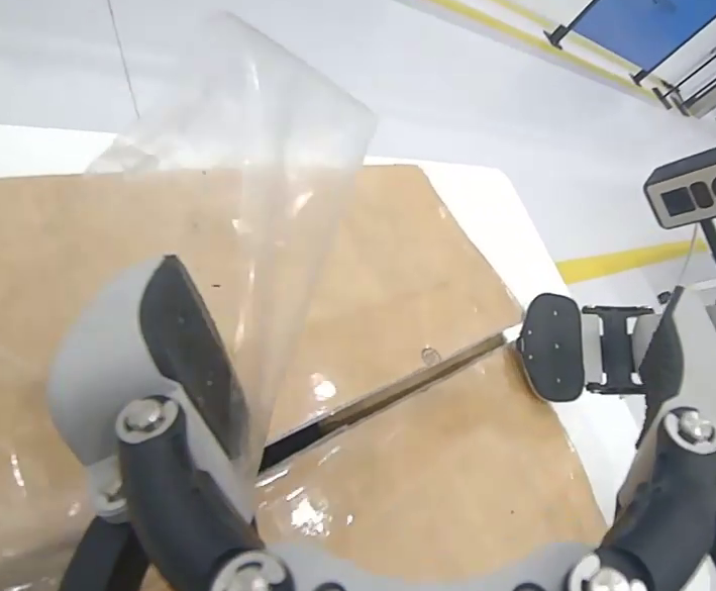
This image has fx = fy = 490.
How far does the camera sit from the point at (x=505, y=144) in mm? No need to be exact. Looks like 2082 millimetres.
How far does the camera sit from the point at (x=113, y=212) in mm? No need to be exact. Looks like 185 millimetres.
How far does the camera sit from the point at (x=655, y=173) in mm? No need to be exact. Looks like 265 millimetres.
How far does the camera sit from the point at (x=573, y=64) in mm? No need to be exact. Looks like 3168 millimetres.
